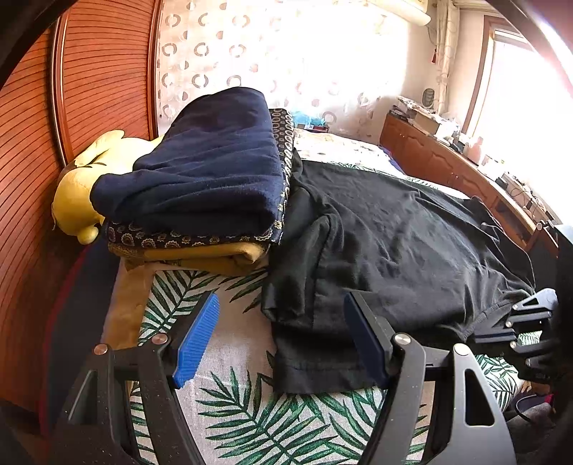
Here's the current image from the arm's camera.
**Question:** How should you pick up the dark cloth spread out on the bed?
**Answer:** Pinch an edge and lift gently.

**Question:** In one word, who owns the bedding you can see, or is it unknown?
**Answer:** Unknown

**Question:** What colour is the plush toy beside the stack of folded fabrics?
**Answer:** The plush toy is yellow.

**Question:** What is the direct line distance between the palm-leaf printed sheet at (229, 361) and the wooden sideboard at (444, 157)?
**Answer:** approx 1821 millimeters

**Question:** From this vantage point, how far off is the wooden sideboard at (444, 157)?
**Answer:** Depth: 1242 millimeters.

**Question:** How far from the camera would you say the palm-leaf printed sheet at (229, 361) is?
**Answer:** Depth: 134 millimeters.

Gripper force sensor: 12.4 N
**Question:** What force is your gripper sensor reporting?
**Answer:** 12.4 N

